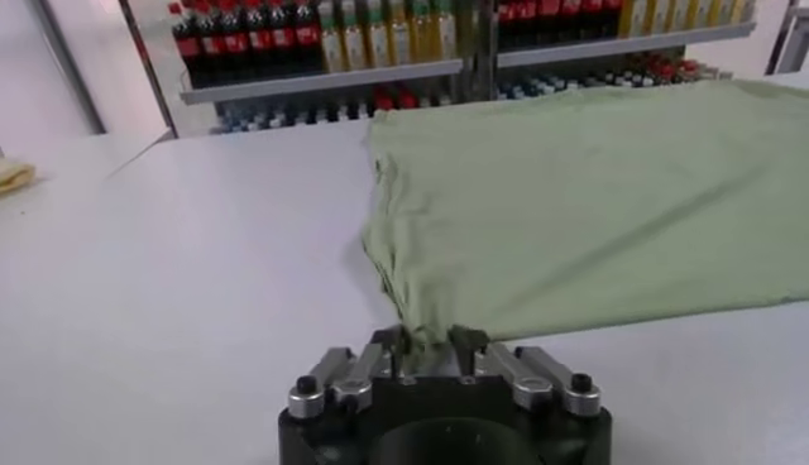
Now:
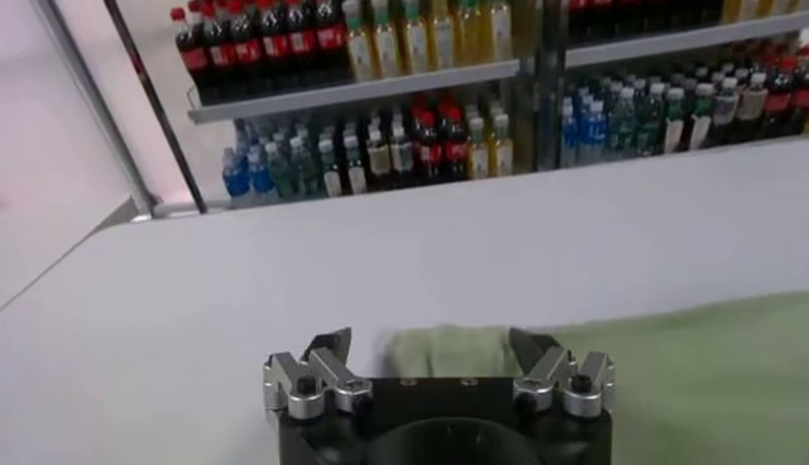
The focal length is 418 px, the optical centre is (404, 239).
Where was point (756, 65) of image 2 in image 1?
[648, 72]
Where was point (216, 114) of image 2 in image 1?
[205, 96]
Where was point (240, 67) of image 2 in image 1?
[229, 56]
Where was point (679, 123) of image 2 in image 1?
hidden
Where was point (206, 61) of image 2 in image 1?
[199, 49]
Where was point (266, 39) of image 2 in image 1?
[252, 33]
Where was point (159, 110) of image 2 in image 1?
[158, 89]
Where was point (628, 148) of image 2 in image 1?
hidden
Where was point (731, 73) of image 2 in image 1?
[629, 78]
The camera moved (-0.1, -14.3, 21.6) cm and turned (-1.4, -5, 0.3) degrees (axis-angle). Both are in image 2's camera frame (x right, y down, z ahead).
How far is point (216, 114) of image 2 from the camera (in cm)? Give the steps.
Same point in image 1: (205, 96)
Lens distortion: small
Without the rotation = (205, 96) rotated by (1.4, 5, -0.3) degrees = (246, 91)
Disparity in x = 246 - 216 = 30 px
Pixels from centre = 246 - 404 = -158 px
Depth = (focal length * move right - pixels from centre * move ahead) / disparity = (418 * (-0.1) - (-158) * 21.6) / 30 = (-41.8 - (-3412.8)) / 30 = 3371 / 30 = 112.4 cm
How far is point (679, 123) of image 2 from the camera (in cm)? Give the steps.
Same point in image 1: hidden, so can't triangulate
Estimated depth ≈ 115.7 cm
